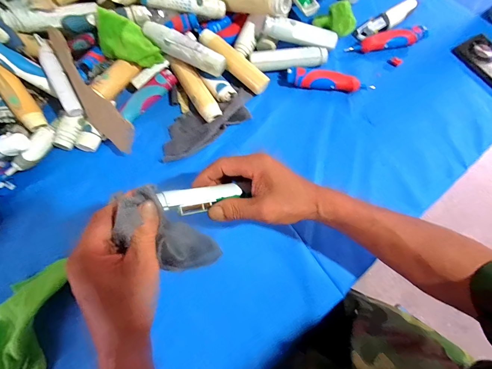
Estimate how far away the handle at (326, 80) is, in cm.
45.9
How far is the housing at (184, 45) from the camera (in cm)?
43.6
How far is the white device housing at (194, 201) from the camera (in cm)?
29.0
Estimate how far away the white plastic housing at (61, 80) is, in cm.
42.2
